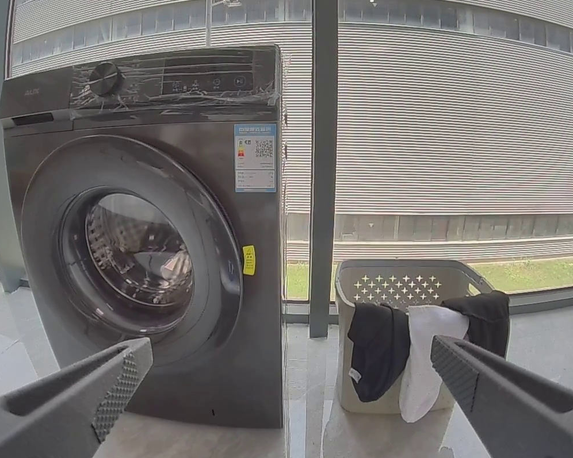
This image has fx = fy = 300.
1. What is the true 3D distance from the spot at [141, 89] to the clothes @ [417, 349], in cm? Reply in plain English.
Measured in 3D, the distance from the spot at [141, 89] to the clothes @ [417, 349] is 69.9 cm.
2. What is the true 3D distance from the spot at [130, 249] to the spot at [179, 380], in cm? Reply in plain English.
Measured in 3D, the distance from the spot at [130, 249] to the spot at [179, 380] is 31.0 cm.
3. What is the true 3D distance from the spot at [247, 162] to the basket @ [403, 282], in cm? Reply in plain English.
Measured in 3D, the distance from the spot at [247, 162] to the basket @ [403, 282] is 60.0 cm.
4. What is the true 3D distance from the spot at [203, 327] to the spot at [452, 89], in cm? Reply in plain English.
Measured in 3D, the distance from the spot at [203, 327] to the spot at [452, 89] is 102.3 cm.
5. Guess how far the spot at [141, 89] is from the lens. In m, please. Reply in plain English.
In this image, the depth of the spot at [141, 89] is roughly 0.422 m.
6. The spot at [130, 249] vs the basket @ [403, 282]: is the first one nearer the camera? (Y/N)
Y
